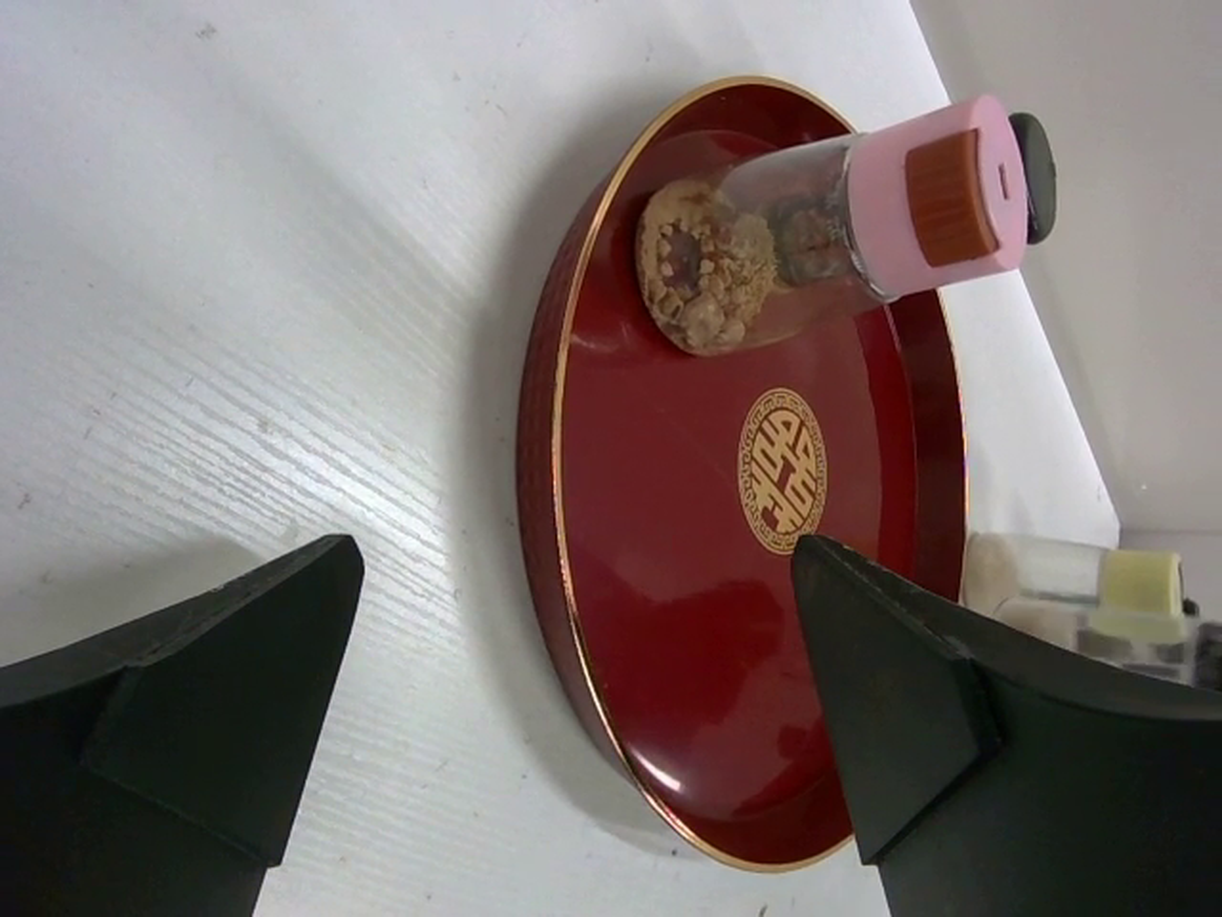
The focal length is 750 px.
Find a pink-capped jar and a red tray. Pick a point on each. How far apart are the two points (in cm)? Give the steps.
Pink-capped jar: pixel (766, 247), depth ≈ 22.4 cm
Red tray: pixel (676, 469), depth ≈ 26.6 cm
Gap across the image ≈ 7.1 cm
Depth gap = 26.6 - 22.4 = 4.2 cm
Distance = √(gap across the image² + depth gap²) = √(7.1² + 4.2²) = 8.2 cm
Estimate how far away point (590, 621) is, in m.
0.234
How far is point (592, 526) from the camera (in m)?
0.236
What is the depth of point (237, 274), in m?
0.165
